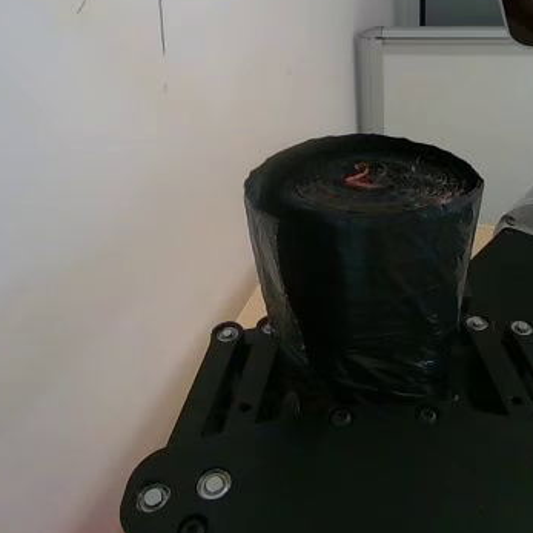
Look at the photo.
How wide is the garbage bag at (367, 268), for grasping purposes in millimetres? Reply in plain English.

The garbage bag at (367, 268) is roughly 47 millimetres across.

